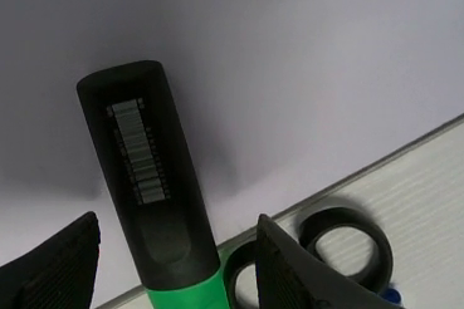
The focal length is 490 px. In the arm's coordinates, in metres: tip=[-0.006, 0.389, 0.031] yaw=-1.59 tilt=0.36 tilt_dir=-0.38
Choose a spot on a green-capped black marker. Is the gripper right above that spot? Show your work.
Green-capped black marker: pixel (159, 212)
Where the gripper would land: (175, 222)
Offset right in the image ≈ -0.005 m
Offset up in the image ≈ 0.004 m
Image right, in the arm's axes = (cos(yaw), sin(yaw)) = (cos(-1.59), sin(-1.59)) = (-0.019, -1.000)
Image up, in the arm's axes = (-sin(yaw), cos(yaw)) = (1.000, -0.019)
Move = offset right × image right + offset up × image up = -0.005 × (-0.019, -1.000) + 0.004 × (1.000, -0.019) = (0.004, 0.005) m
New position = tip + move = (-0.006, 0.389) + (0.004, 0.005) = (-0.002, 0.394) m
Length of the move = √(0.004² + 0.005²) = 0.006 m
Lined up (within 0.02 m)? 0.006 < 0.02, so yes
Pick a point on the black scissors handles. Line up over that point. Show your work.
Black scissors handles: pixel (342, 249)
Where the gripper would land: (175, 222)
Offset right in the image ≈ 0.063 m
Offset up in the image ≈ -0.030 m
Image right, in the arm's axes = (cos(yaw), sin(yaw)) = (cos(-1.59), sin(-1.59)) = (-0.019, -1.000)
Image up, in the arm's axes = (-sin(yaw), cos(yaw)) = (1.000, -0.019)
Move = offset right × image right + offset up × image up = 0.063 × (-0.019, -1.000) + (-0.030) × (1.000, -0.019) = (-0.031, -0.062) m
New position = tip + move = (-0.006, 0.389) + (-0.031, -0.062) = (-0.037, 0.327) m
Length of the move = √((-0.031)² + (-0.062)²) = 0.069 m
Lined up before the move (within 0.02 m)? 0.069 ≥ 0.02, so no
